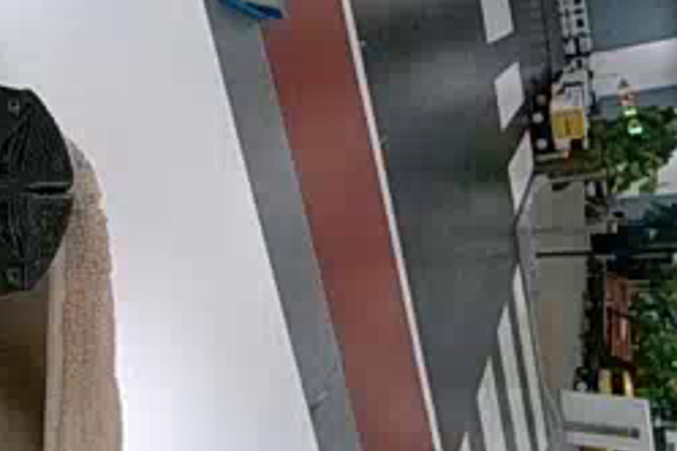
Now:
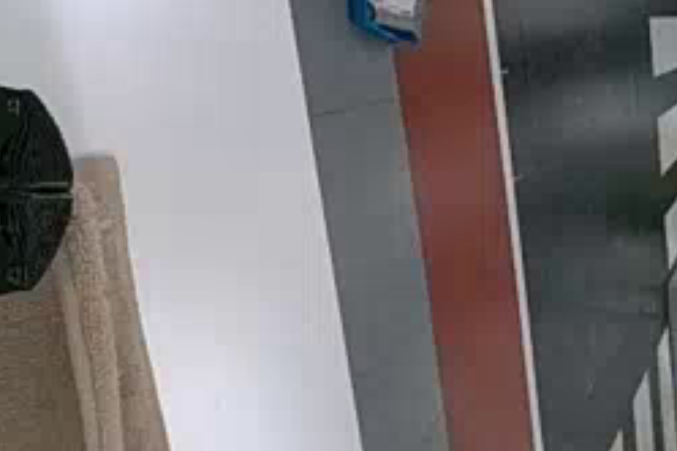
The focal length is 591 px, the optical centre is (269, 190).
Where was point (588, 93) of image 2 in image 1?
[435, 60]
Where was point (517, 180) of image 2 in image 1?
[383, 142]
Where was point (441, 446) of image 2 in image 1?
[341, 390]
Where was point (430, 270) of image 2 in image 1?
[315, 230]
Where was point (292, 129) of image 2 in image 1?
[208, 69]
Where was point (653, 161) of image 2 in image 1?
[494, 119]
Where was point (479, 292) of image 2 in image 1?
[360, 246]
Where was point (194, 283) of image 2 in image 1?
[146, 197]
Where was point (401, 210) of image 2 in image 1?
[283, 177]
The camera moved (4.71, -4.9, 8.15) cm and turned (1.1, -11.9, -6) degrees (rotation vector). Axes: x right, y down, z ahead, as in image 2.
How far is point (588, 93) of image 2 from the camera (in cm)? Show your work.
Same point in image 1: (435, 60)
Lens distortion: small
Corrected for the turn = (435, 60) rotated by (-1.1, 11.9, 6) degrees = (590, 87)
Disparity in y = 87 - 93 = -6 px, too small to triangulate
Estimated depth ≈ 385.1 cm
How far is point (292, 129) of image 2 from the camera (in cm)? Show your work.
Same point in image 1: (208, 69)
Lens distortion: small
Corrected for the turn = (208, 69) rotated by (-1.1, 11.9, 6) degrees = (343, 81)
Disparity in x = 343 - 292 = 51 px
Pixels from centre = 343 - 269 = 74 px
Depth = (focal length × move right - pixels from centre × move ahead) / disparity = (591 × 4.71 - 74 × 8.15) / 51 = (2783.61 - 603.1) / 51 = 2180.51 / 51 = 42.8 cm
